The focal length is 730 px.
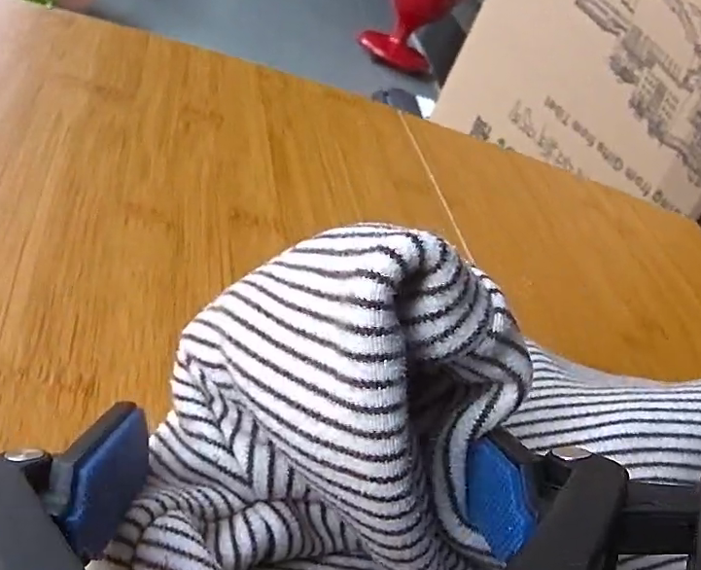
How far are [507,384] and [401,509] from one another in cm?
3.5

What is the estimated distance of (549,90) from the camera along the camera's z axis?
0.943 meters

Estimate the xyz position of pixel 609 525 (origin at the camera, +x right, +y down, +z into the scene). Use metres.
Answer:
(0.033, 0.031, 0.085)

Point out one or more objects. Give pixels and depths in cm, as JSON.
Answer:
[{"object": "wooden table", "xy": [56, 190], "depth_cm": 23.1}, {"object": "striped garment", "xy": [368, 374], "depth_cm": 12.0}, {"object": "cardboard box", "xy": [659, 44], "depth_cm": 79.0}]

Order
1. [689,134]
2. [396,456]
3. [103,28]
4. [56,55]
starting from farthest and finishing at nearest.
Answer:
[689,134]
[103,28]
[56,55]
[396,456]

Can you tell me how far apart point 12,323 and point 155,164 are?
0.347 feet

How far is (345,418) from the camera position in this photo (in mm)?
121

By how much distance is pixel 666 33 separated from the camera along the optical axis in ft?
2.566

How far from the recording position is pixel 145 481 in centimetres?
13.1

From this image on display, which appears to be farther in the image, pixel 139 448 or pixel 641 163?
pixel 641 163

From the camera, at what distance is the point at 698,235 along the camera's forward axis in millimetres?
497

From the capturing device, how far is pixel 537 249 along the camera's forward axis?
0.355m

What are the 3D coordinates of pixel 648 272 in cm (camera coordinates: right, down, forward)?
(17.3, -0.5, 39.7)

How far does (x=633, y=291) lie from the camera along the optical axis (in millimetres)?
368

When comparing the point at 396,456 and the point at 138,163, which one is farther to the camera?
the point at 138,163

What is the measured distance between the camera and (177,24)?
1755 mm

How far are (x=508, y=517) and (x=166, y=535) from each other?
0.061 metres

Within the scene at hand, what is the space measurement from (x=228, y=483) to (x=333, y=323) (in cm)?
3.9
